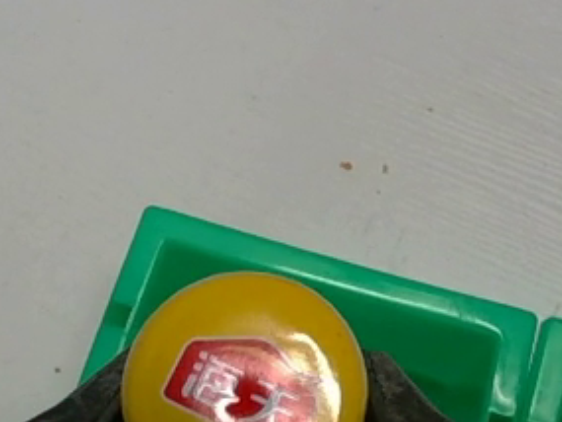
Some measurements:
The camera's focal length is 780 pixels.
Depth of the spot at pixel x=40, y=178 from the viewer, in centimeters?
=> It's about 32.6 cm away.
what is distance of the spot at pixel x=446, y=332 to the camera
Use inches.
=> About 8.7 in from the camera.
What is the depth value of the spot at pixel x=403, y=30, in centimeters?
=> About 34.6 cm from the camera.
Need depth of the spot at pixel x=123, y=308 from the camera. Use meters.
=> Roughly 0.222 m.
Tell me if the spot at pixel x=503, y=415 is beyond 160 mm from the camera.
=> Yes
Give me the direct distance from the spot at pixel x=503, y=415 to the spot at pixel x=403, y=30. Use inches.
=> Around 7.6 in.
